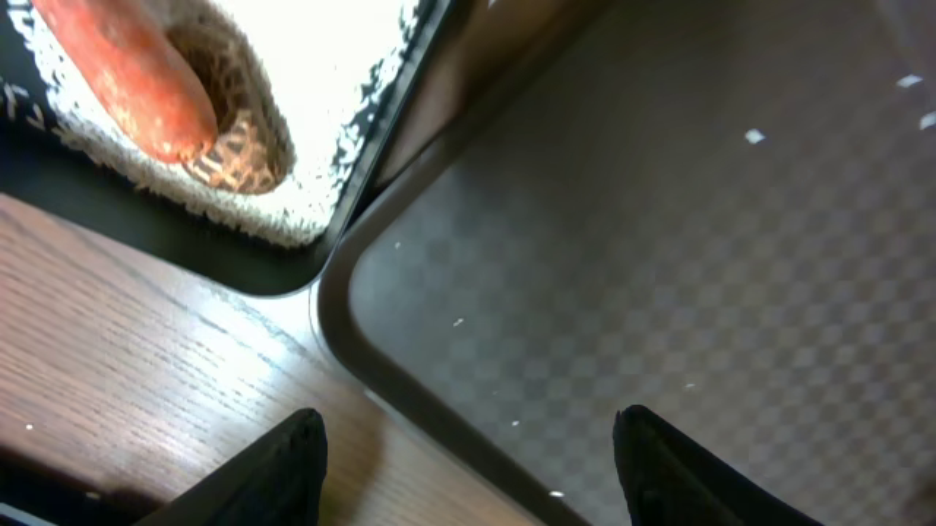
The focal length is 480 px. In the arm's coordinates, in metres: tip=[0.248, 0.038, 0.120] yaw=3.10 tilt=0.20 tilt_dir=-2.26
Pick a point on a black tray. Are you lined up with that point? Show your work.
Black tray: at (50, 176)
Where the gripper would land: (435, 253)
Error right in the picture ≈ -0.144 m
Error up in the picture ≈ 0.038 m
Picture right, in the arm's axes = (cos(yaw), sin(yaw)) = (cos(3.10), sin(3.10)) = (-0.999, 0.042)
Picture up, in the arm's axes = (-sin(yaw), cos(yaw)) = (-0.042, -0.999)
Move = error right × picture right + error up × picture up = -0.144 × (-0.999, 0.042) + 0.038 × (-0.042, -0.999) = (0.142, -0.044) m
New position = tip + move = (0.248, 0.038) + (0.142, -0.044) = (0.390, -0.006) m
Length of the move = √(0.142² + (-0.044)²) = 0.149 m
Lined up (within 0.02 m)? 0.149 ≥ 0.02, so no
